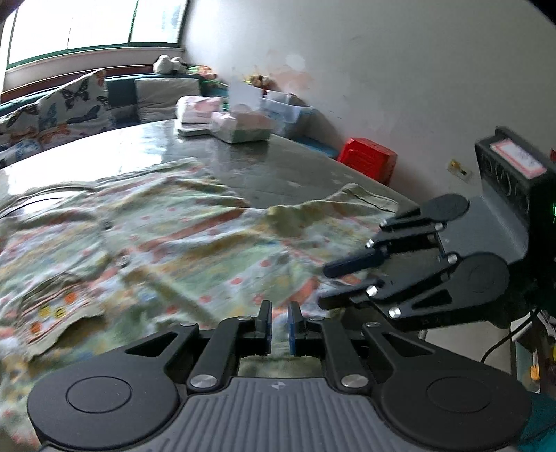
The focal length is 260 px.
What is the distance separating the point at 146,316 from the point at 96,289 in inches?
2.30

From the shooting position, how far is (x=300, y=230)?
30.4cm

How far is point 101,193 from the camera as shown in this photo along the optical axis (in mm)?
273

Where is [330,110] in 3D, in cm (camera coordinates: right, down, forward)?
(38.0, -101.2, 173.0)

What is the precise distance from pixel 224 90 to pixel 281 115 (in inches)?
31.23

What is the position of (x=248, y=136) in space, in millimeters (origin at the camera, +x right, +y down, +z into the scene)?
(-69, -238, 527)

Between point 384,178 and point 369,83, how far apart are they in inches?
28.48

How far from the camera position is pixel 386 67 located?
135.4cm

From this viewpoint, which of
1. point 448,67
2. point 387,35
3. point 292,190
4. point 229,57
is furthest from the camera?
point 229,57

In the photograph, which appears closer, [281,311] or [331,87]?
[281,311]

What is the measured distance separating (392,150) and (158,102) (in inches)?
71.42

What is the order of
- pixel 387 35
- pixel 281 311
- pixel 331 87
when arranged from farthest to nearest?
pixel 331 87 → pixel 387 35 → pixel 281 311

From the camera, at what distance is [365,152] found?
1.381m

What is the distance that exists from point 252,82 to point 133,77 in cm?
101.2

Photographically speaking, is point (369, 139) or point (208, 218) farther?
point (369, 139)

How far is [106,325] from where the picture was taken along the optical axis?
0.151 metres

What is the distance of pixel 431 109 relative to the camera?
1319 millimetres

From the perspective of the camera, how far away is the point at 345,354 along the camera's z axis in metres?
0.073

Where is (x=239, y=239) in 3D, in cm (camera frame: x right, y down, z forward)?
(-4.1, -0.6, 26.3)

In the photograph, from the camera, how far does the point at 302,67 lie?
1685mm

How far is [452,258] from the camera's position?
0.498 ft

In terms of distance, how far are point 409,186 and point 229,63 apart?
6.540ft

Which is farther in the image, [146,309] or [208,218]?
[208,218]
